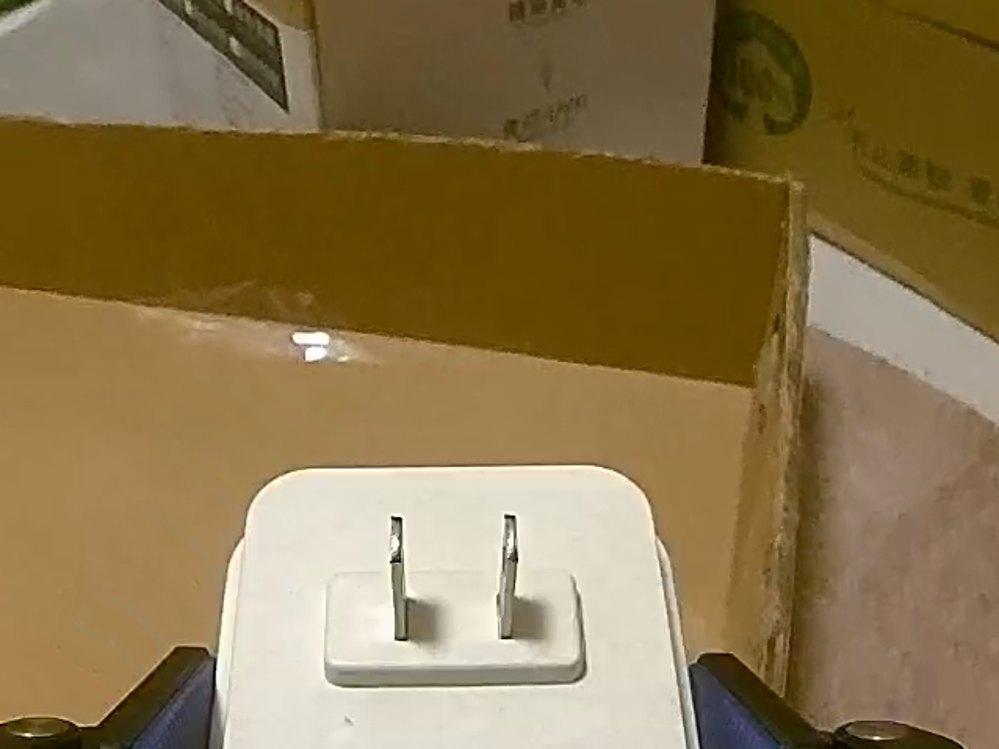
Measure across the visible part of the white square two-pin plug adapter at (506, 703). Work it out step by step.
Actual span ≈ 5.1 cm
Edges: (216, 708), (691, 701)
Apparent span = sqrt((691 - 216)^2 + (708 - 701)^2) = 475 px
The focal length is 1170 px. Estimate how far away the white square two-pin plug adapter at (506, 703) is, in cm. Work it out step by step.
Distance = focal length * actual span / apparent span = 1170 * 5.1 / 475 = 12.6 cm
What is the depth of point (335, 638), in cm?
12.4
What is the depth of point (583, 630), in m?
0.129
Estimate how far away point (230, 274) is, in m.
0.316
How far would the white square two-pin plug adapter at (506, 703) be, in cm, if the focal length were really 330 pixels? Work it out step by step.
Distance = focal length * actual span / apparent span = 330 * 5.1 / 475 = 3.5 cm
